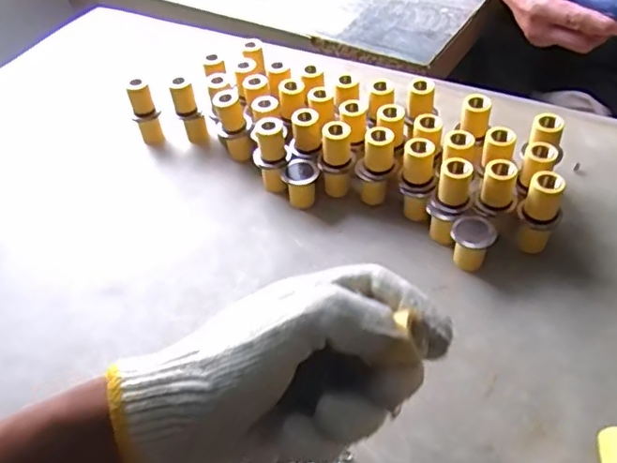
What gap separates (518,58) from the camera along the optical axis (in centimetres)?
148.2

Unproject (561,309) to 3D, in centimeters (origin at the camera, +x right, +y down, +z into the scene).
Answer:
(17.4, 5.4, 40.5)

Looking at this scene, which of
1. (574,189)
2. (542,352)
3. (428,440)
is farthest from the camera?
(574,189)

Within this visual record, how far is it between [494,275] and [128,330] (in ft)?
0.879

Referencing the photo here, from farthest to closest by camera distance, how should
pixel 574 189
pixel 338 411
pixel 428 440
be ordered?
pixel 574 189, pixel 428 440, pixel 338 411

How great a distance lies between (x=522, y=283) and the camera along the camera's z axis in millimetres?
423

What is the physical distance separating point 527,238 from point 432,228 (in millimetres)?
69

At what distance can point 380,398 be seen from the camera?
0.890 feet

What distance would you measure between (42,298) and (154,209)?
0.378ft

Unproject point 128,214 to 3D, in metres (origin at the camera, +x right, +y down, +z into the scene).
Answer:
(-0.153, -0.015, 0.499)

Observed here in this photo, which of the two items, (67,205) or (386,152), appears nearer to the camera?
(386,152)

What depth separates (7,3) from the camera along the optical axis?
834 millimetres

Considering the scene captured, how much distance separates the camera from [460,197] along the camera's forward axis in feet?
1.405

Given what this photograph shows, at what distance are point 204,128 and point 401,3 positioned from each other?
1.122ft

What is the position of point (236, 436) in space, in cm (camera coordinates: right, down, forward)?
(-3.2, 9.3, 26.6)

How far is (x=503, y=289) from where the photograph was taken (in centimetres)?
42.1

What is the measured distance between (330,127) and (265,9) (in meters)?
0.381

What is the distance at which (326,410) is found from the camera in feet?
0.877

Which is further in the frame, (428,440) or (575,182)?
(575,182)

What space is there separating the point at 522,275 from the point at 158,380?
28.2 cm

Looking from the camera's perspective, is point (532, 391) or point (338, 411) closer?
point (338, 411)

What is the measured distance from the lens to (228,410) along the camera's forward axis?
253 mm

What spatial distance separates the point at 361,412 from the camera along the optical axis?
0.271 m
